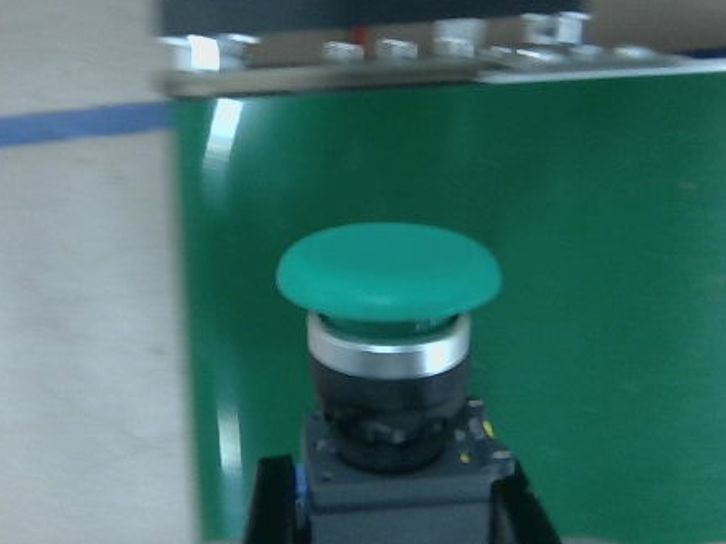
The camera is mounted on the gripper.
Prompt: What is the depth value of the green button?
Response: 5.5 inches

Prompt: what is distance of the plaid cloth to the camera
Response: Not found

